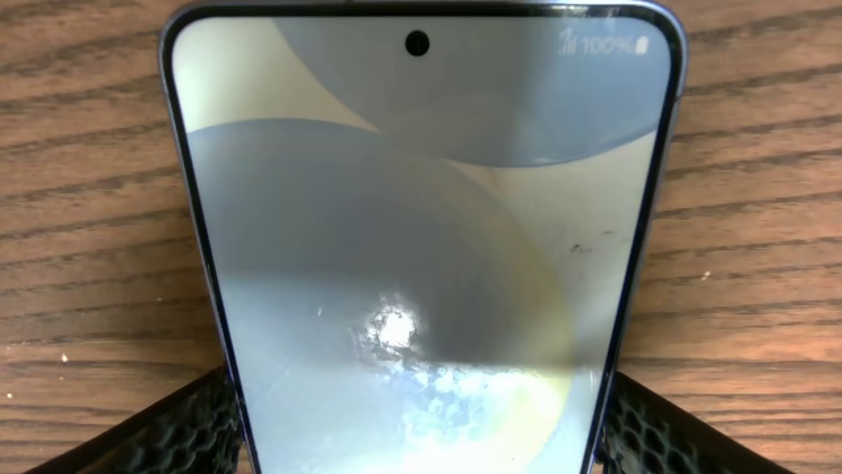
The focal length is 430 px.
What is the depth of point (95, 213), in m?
0.080
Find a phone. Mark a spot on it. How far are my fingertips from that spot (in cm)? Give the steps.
Where the fingertips would meet: at (417, 389), depth ~ 9.5 cm
Phone: at (422, 140), depth ~ 7.1 cm
Ahead = object depth - fingertip depth = 7.1 - 9.5 = -2.4 cm
Right of the fingertips ~ 0.1 cm
Down from the fingertips ~ -5.0 cm
Distance = sqrt(ahead**2 + right**2 + down**2) = sqrt((-2.4)**2 + 0.1**2 + (-5.0)**2) = 5.5 cm
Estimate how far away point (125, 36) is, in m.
0.067
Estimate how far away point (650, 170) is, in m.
0.072
